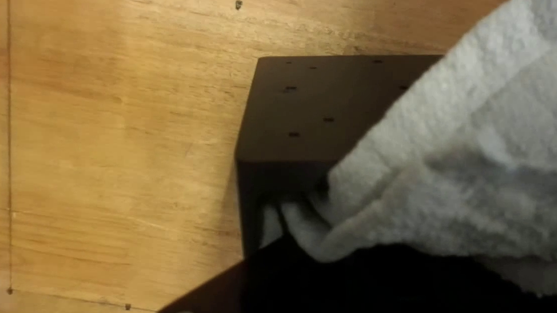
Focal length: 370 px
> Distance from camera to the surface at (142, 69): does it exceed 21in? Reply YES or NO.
NO
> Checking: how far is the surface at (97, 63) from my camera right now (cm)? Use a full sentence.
In this image, the depth of the surface at (97, 63) is roughly 24.4cm.
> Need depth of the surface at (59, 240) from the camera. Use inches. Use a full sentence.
The z-distance from the camera to the surface at (59, 240) is 10.5in.
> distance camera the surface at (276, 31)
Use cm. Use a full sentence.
The camera is separated from the surface at (276, 31) by 23.8cm.
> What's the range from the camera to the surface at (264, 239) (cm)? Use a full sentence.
The camera is separated from the surface at (264, 239) by 12.4cm.
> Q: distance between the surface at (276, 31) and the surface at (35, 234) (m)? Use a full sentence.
Measured in 3D, the distance from the surface at (276, 31) to the surface at (35, 234) is 0.222m.
